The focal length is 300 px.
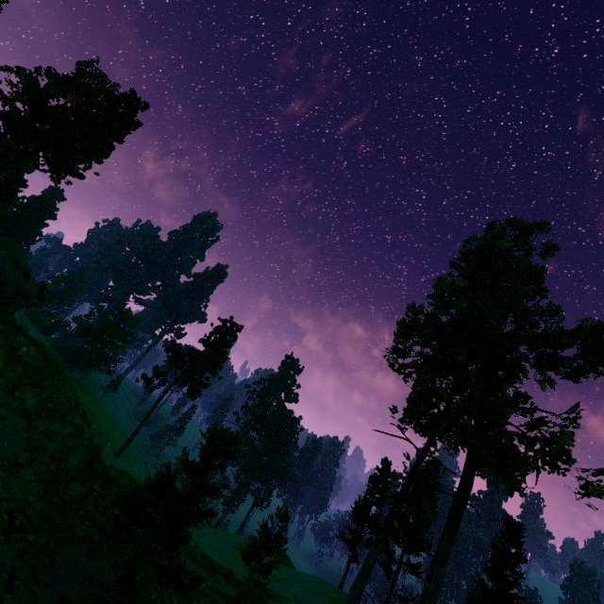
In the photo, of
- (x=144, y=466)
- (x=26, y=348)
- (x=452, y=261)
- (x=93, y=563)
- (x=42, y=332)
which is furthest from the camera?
(x=42, y=332)

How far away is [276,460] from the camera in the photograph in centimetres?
7019

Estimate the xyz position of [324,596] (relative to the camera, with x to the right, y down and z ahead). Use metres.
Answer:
(2.29, 30.49, 31.22)

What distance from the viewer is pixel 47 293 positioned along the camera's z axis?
7381 cm

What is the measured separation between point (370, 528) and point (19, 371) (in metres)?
43.7

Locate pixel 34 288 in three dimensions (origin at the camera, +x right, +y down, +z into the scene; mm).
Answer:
(-13884, -710, 15672)

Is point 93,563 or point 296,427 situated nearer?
point 93,563

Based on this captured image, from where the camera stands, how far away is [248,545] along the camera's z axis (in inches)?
830

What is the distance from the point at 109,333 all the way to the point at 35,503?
4942 cm

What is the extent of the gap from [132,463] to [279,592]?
1253 inches

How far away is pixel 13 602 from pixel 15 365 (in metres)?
9.09

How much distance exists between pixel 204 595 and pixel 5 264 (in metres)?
21.3

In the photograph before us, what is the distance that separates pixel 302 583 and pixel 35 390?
36509mm

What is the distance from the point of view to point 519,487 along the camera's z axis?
19.3 meters

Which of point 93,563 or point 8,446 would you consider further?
point 93,563

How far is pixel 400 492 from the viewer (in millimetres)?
21906

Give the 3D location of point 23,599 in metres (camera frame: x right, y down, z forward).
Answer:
(-9.63, 10.28, 10.43)

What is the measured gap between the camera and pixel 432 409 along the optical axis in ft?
69.0

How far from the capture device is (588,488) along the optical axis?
50.0 feet

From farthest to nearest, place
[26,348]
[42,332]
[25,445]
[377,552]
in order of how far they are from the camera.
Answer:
[42,332]
[377,552]
[26,348]
[25,445]

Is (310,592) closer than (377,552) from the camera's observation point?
No

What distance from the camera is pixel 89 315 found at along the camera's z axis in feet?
255

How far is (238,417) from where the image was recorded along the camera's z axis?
70.9 m
